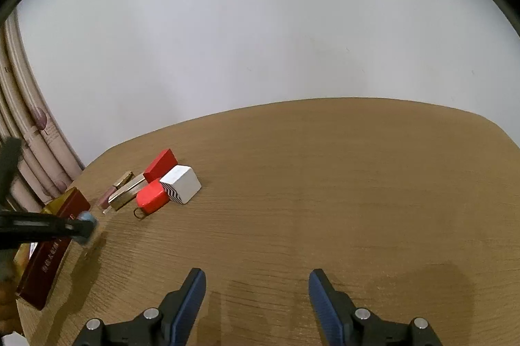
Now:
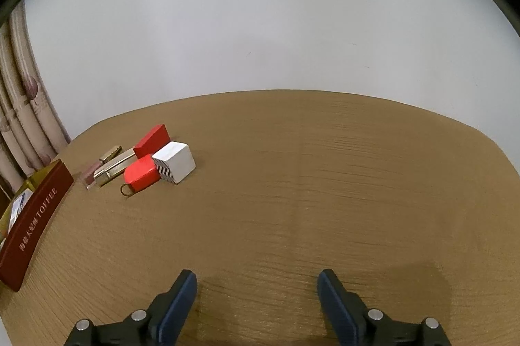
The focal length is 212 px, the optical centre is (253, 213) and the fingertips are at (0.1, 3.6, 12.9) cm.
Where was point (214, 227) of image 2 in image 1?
[221, 240]
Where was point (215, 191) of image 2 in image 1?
[221, 207]
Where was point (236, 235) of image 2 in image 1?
[242, 247]
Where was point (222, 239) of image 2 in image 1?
[229, 251]
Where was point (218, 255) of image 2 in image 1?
[225, 265]
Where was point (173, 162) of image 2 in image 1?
[179, 184]
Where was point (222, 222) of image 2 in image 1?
[229, 236]
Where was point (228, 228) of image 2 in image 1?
[234, 241]
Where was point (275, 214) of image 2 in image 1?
[277, 225]
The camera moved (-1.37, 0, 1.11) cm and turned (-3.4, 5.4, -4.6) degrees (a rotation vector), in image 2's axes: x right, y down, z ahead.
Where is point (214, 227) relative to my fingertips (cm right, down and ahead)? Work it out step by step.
In image 1: (221, 240)
Lens distortion: small
Without the rotation = (221, 240) rotated by (3.4, -5.4, 4.6) degrees = (199, 224)
Disparity in x = 199 - 214 = -15 px
Pixels from centre = 199 - 253 = -54 px
Depth = (focal length * move right - pixels from centre * move ahead) / disparity = (212 * (-1.37) - (-54) * 1.11) / (-15) = (-290.44 - (-59.94)) / (-15) = -230.5 / (-15) = 15.4 cm
Right of the camera = (x - centre x) * depth / focal length = (214 - 253) * 15.4 / 212 = -2.8 cm
Down from the camera = (y - centre y) * depth / focal length = (227 - 213) * 15.4 / 212 = 1.0 cm
Offset = (right, down, depth) - fingertips = (-2.8, 1.0, 15.4) - (0.1, 3.6, 12.9) = (-2.9, -2.6, 2.5) cm
If I closed now, would that point be between the fingertips? no
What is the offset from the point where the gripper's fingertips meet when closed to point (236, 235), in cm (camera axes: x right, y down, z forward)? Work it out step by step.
In image 1: (242, 247)
Lens distortion: small
Without the rotation = (242, 247) rotated by (3.4, -5.4, 4.6) degrees = (220, 233)
Disparity in x = 220 - 236 = -16 px
Pixels from centre = 220 - 253 = -33 px
Depth = (focal length * move right - pixels from centre * move ahead) / disparity = (212 * (-1.37) - (-33) * 1.11) / (-16) = (-290.44 - (-36.63)) / (-16) = -253.81 / (-16) = 15.9 cm
Right of the camera = (x - centre x) * depth / focal length = (236 - 253) * 15.9 / 212 = -1.3 cm
Down from the camera = (y - centre y) * depth / focal length = (235 - 213) * 15.9 / 212 = 1.7 cm
Offset = (right, down, depth) - fingertips = (-1.3, 1.7, 15.9) - (0.1, 3.6, 12.9) = (-1.4, -1.9, 3.0) cm
If I closed now, would that point be between the fingertips? no
